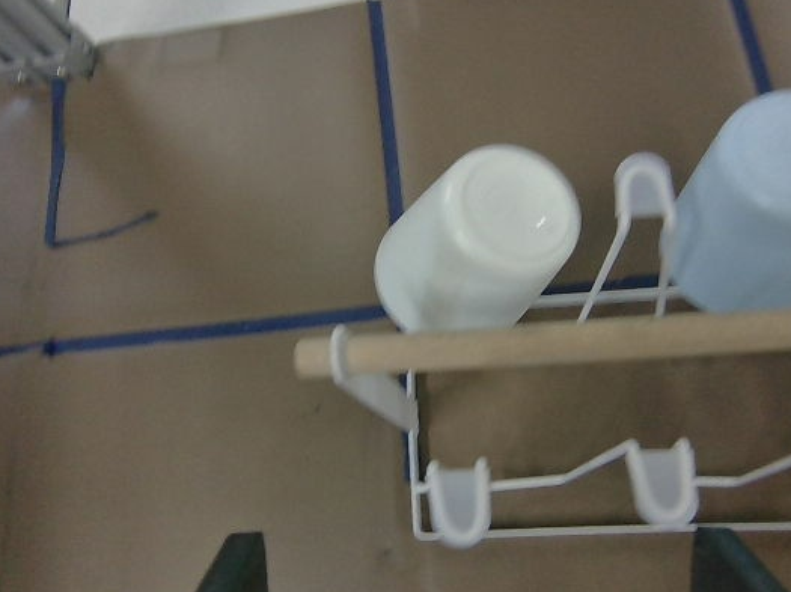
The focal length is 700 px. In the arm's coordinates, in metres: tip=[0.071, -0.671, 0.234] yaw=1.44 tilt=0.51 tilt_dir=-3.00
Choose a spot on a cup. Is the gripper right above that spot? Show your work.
Cup: at (472, 253)
Going straight down, the gripper lands at: (517, 562)
Error right in the picture ≈ -0.003 m
Error up in the picture ≈ 0.107 m
Picture right, in the arm's axes = (cos(yaw), sin(yaw)) = (cos(1.44), sin(1.44)) = (0.130, 0.991)
Picture up, in the arm's axes = (-sin(yaw), cos(yaw)) = (-0.991, 0.130)
Move = error right × picture right + error up × picture up = -0.003 × (0.130, 0.991) + 0.107 × (-0.991, 0.130) = (-0.106, 0.011) m
Target = tip + move = (0.071, -0.671) + (-0.106, 0.011) = (-0.035, -0.660) m
Length of the move = √((-0.106)² + 0.011²) = 0.107 m
Lined up (within 0.02 m)? 0.107 ≥ 0.02, so no
